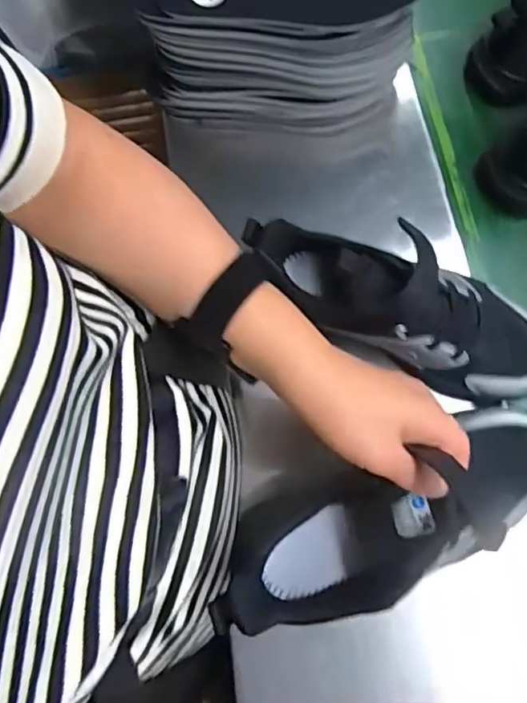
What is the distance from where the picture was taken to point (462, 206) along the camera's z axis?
0.493m

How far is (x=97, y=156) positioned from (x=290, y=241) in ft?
0.506

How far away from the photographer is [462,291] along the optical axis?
0.410 meters

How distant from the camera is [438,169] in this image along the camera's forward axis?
0.482m

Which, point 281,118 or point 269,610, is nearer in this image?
point 269,610

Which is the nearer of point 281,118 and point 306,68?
point 306,68

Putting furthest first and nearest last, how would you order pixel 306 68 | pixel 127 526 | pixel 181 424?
pixel 306 68
pixel 181 424
pixel 127 526

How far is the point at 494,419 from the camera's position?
0.409 m

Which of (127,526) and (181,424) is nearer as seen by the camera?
(127,526)

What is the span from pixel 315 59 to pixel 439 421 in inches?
11.01

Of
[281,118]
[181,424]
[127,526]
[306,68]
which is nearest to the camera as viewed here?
[127,526]

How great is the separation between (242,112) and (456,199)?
0.680ft

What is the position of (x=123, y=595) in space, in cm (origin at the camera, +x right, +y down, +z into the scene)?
(-5.7, 9.9, 29.4)

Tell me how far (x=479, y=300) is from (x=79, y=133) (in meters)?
0.292

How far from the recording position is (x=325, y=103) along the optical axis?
45.6 centimetres

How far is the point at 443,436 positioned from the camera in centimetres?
33.0

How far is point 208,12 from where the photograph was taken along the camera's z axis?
39.0 cm

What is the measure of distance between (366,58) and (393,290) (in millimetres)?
187

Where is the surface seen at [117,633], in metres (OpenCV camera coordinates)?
(-0.058, 0.112, 0.290)

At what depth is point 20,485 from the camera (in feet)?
0.767

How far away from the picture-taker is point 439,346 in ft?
1.306

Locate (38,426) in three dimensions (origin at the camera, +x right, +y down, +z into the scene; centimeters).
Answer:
(-8.0, 2.2, 23.6)
